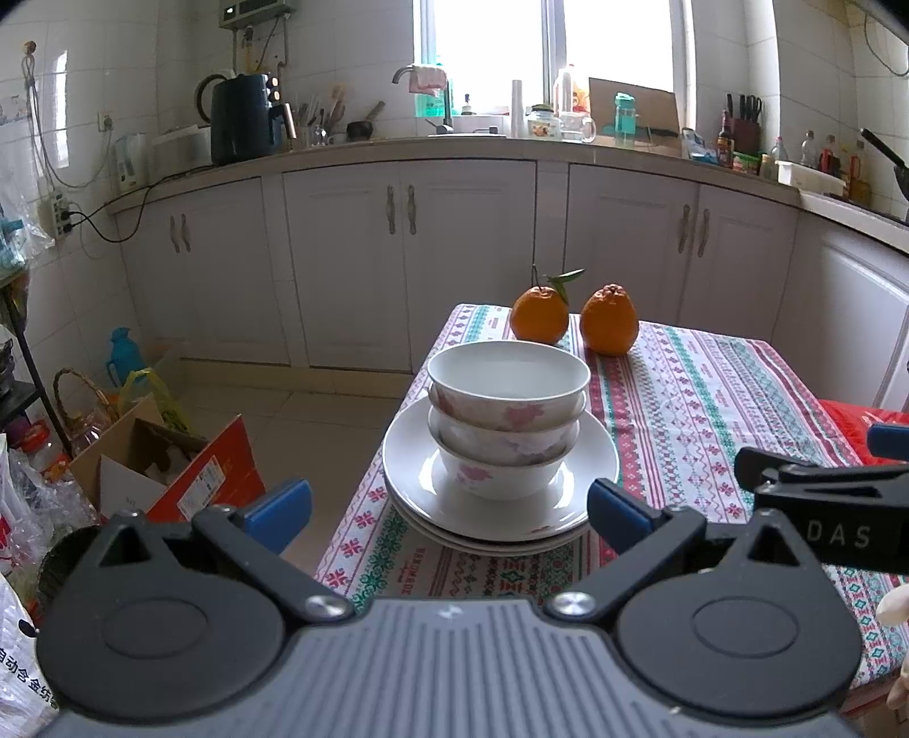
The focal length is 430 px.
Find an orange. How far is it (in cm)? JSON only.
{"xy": [611, 326], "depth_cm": 51.0}
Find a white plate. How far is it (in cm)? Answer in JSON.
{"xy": [412, 462], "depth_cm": 32.5}
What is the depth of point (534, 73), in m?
1.314
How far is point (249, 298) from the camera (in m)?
1.331
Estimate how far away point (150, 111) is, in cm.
118.3
